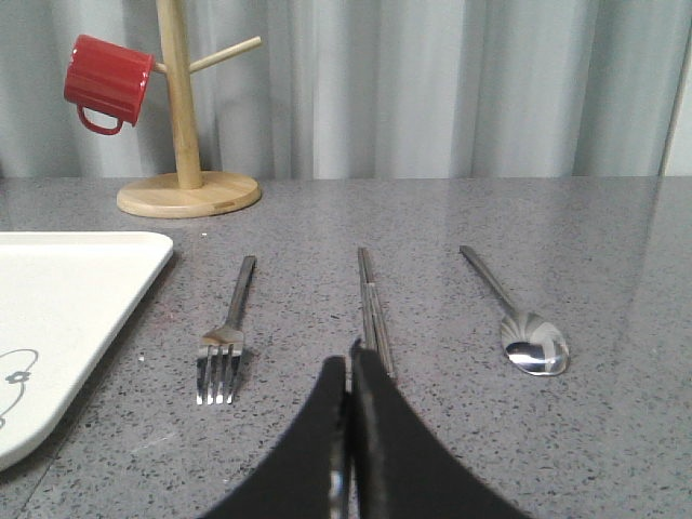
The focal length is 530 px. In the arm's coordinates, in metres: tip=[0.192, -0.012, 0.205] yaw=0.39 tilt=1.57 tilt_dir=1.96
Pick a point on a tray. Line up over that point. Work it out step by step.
Tray: pixel (55, 314)
Spot straight below the gripper: below the picture
Gap right in the picture ≈ -0.195 m
Gap up in the picture ≈ 0.211 m
Picture right, in the arm's axes = (cos(yaw), sin(yaw)) = (cos(0.39), sin(0.39)) = (0.925, 0.380)
Picture up, in the arm's axes = (-sin(yaw), cos(yaw)) = (-0.380, 0.925)
Move = gap right · picture right + gap up · picture up = -0.195 · (0.925, 0.380) + 0.211 · (-0.380, 0.925) = (-0.261, 0.121) m
Goal = tip + move = (0.192, -0.012) + (-0.261, 0.121) = (-0.069, 0.109) m
Length of the move = √((-0.261)² + 0.121²) = 0.288 m
Lined up before moving (within 0.02 m)? 0.288 ≥ 0.02, so no
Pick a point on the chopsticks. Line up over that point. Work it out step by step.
Chopsticks: pixel (371, 306)
Spot straight below the gripper: below the picture
Gap right in the picture ≈ 0.010 m
Gap up in the picture ≈ 0.227 m
Picture right, in the arm's axes = (cos(yaw), sin(yaw)) = (cos(0.39), sin(0.39)) = (0.925, 0.380)
Picture up, in the arm's axes = (-sin(yaw), cos(yaw)) = (-0.380, 0.925)
Move = gap right · picture right + gap up · picture up = 0.010 · (0.925, 0.380) + 0.227 · (-0.380, 0.925) = (-0.077, 0.214) m
Goal = tip + move = (0.192, -0.012) + (-0.077, 0.214) = (0.115, 0.202) m
Length of the move = √((-0.077)² + 0.214²) = 0.227 m
Lined up before moving (within 0.02 m)? 0.227 ≥ 0.02, so no
